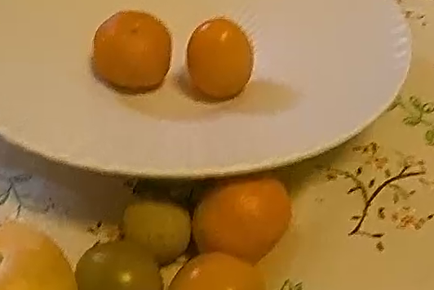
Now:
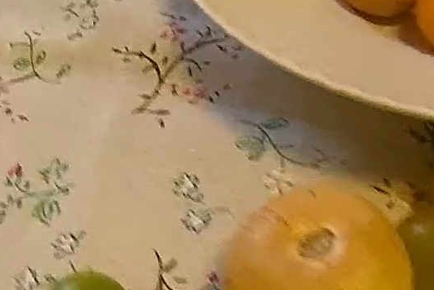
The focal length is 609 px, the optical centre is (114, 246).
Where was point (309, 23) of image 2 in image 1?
[52, 96]
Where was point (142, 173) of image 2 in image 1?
out of view
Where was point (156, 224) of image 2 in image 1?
out of view
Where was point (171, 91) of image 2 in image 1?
out of view
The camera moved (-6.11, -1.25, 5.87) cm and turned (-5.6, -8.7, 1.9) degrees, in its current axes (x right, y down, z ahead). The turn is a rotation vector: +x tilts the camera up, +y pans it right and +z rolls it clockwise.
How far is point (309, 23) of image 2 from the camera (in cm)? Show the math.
Same point in image 1: (52, 96)
Lens distortion: too large to triangulate
Depth ≈ 20.2 cm
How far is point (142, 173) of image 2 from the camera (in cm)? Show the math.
Same point in image 1: out of view, so can't triangulate
Depth ≈ 21.8 cm
